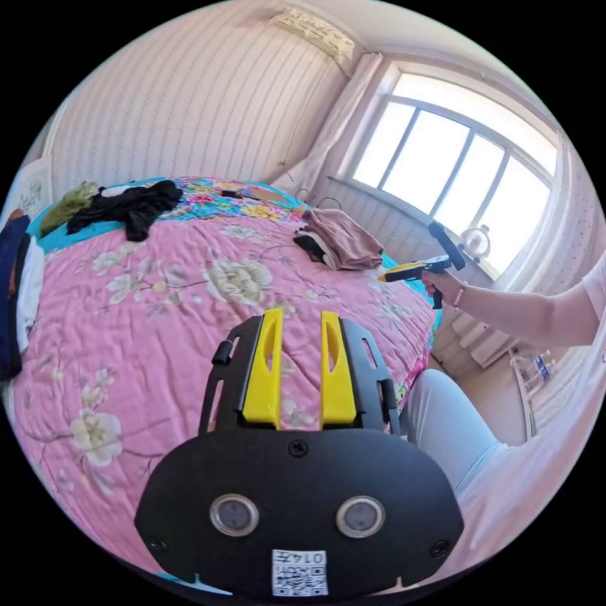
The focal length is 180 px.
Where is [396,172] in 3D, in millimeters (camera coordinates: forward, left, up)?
(1482, -1024, 1540)

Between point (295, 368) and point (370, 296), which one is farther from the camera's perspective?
point (370, 296)

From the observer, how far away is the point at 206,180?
1.196m

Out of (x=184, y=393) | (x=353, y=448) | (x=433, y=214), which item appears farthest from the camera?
(x=433, y=214)

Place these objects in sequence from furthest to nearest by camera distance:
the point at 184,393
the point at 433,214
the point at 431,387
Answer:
1. the point at 433,214
2. the point at 431,387
3. the point at 184,393

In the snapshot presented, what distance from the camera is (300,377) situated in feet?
0.944

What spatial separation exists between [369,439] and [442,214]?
2.106 metres

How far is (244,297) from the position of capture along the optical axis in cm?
40.4

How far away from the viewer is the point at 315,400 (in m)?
0.266

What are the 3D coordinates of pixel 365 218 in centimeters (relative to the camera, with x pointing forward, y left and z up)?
(172.3, -66.1, 99.0)

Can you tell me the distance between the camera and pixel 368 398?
0.220 ft

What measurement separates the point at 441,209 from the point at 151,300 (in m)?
2.212

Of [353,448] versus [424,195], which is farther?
[424,195]

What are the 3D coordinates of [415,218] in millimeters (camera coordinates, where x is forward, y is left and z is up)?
(1381, -1056, 866)

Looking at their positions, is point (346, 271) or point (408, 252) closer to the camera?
point (346, 271)

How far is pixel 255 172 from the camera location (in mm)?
1636

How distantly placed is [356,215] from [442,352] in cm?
181.5

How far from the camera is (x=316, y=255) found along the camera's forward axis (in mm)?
683

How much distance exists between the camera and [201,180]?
3.782ft

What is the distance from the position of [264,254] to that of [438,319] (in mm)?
902

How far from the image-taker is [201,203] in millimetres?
772

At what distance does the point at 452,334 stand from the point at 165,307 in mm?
2171

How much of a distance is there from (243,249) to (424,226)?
165.2 centimetres
